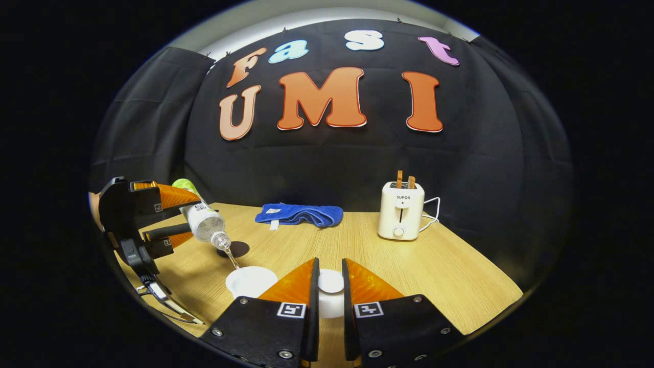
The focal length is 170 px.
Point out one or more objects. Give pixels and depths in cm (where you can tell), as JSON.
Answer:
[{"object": "open teacup", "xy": [251, 281]}, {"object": "folded blue cloth", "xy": [301, 214], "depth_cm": 56.1}, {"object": "wooden table", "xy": [449, 276], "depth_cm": 19.6}, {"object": "dark round coaster", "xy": [240, 249], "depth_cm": 35.3}, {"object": "white teacup lid", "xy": [330, 284], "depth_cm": 10.7}, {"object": "cream toaster", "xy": [402, 210], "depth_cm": 37.0}]

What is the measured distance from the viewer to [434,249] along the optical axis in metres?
0.31

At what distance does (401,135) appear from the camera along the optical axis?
500mm

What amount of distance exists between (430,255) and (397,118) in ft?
1.62

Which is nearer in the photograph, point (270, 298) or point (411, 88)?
point (270, 298)

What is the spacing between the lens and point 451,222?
0.50 meters

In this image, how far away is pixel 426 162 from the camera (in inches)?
19.65

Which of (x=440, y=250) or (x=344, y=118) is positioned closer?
(x=440, y=250)

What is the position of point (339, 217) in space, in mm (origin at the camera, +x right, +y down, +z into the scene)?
(40, 121, 570)

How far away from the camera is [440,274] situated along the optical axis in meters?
0.21

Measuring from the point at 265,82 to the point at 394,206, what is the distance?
0.77 metres

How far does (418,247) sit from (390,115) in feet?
1.58

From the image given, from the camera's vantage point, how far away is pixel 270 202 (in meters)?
0.72

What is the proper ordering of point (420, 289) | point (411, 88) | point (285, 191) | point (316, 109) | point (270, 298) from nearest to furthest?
point (270, 298), point (420, 289), point (411, 88), point (316, 109), point (285, 191)

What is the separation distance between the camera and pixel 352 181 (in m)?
0.61

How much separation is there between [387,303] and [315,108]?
65.1cm

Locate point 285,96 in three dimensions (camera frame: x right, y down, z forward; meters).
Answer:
(-0.179, -0.438, 0.568)

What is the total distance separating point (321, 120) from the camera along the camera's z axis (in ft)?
1.86
